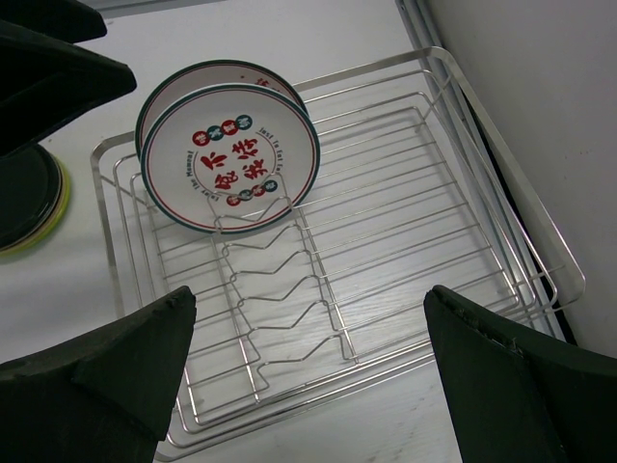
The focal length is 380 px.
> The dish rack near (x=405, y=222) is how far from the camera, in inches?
Close to 18.3 in.
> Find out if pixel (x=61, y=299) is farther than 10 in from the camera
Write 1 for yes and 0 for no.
1
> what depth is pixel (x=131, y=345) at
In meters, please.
Somewhere near 0.097 m.
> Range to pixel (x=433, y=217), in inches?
Estimated at 18.4 in.
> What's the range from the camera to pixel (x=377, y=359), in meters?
Depth: 0.410 m.
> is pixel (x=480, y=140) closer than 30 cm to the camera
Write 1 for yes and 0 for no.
0
